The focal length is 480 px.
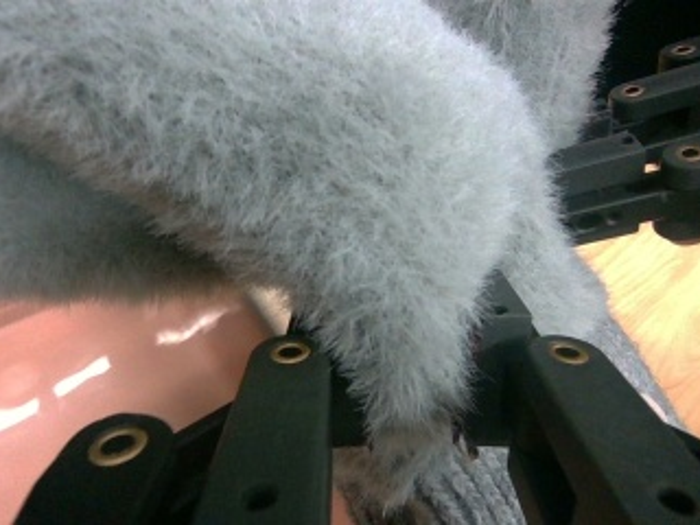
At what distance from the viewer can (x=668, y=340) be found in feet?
1.29

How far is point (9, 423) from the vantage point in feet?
0.77

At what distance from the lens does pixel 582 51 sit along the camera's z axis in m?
0.12

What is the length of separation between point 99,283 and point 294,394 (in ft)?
0.17

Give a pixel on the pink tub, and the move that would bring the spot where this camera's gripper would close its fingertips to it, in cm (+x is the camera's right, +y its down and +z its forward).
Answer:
(57,370), offset (-16.5, 5.0, 13.8)

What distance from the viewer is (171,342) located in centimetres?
27.3

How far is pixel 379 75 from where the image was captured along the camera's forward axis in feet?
0.24

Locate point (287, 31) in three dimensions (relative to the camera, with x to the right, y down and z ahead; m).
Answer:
(-0.009, -0.034, 0.069)

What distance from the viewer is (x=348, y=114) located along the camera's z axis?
0.07 metres

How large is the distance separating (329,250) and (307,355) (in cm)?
1.8

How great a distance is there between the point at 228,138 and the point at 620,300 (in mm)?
417

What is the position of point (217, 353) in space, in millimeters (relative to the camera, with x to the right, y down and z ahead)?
(-77, 53, 277)

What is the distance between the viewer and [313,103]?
70 millimetres

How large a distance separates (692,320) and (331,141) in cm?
46.9

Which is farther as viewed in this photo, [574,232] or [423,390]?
[574,232]

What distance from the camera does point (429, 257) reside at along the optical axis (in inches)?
3.03

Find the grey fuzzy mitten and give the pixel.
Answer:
(254, 187)

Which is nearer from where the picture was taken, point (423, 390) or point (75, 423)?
point (423, 390)
